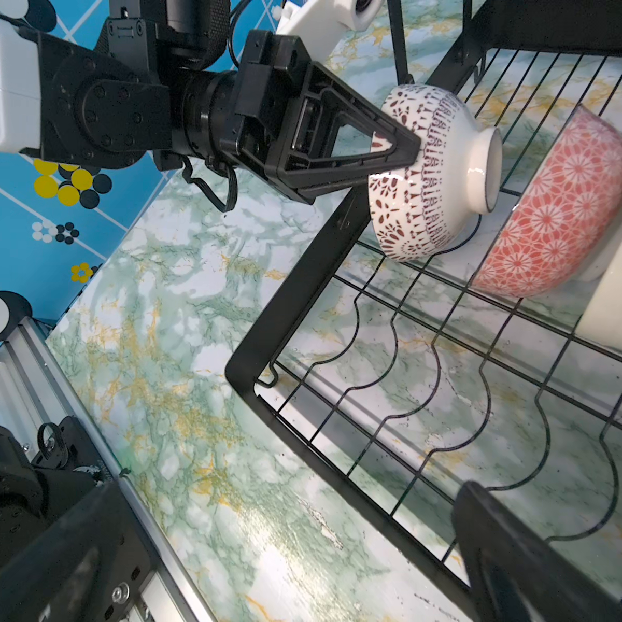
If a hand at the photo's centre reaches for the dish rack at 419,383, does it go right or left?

right

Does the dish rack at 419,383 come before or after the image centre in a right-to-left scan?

before

